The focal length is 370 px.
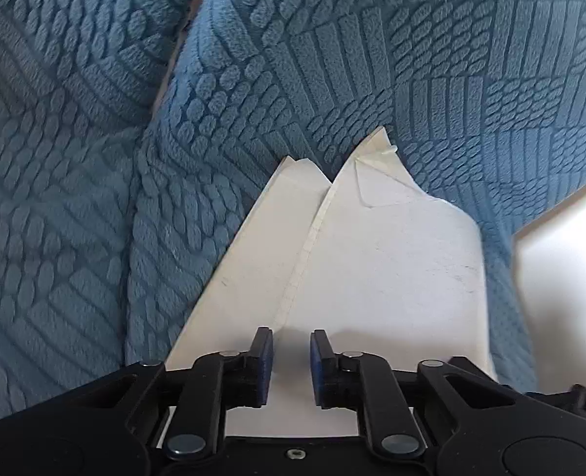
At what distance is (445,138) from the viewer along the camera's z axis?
0.259m

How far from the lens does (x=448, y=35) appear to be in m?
0.188

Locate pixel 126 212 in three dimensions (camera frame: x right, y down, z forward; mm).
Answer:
(-104, -17, 211)

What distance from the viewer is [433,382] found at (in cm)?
8.0

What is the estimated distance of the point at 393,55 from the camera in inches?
8.09

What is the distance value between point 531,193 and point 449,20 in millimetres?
206

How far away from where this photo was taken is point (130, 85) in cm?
19.7

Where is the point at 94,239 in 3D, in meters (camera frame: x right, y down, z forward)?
(-0.113, 0.000, 0.185)

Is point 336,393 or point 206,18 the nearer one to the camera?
point 336,393

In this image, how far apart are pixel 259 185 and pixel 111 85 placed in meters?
0.130

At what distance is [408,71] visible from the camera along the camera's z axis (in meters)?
0.217

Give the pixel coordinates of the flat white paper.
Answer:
(374, 273)

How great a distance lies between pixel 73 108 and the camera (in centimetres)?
19.4

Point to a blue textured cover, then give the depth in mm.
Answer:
(51, 186), 183 mm

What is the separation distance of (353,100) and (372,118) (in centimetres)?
2.3

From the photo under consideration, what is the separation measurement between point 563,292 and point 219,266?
42.9 cm

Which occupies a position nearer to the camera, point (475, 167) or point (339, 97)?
point (339, 97)

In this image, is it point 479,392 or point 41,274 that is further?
point 41,274

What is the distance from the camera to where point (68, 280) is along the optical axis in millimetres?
170
